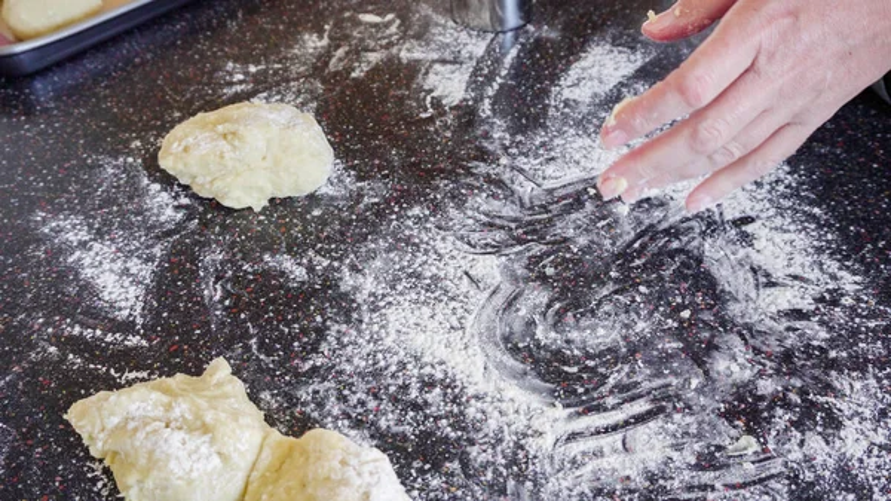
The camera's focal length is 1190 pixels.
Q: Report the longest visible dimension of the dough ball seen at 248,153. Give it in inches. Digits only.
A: 3.7
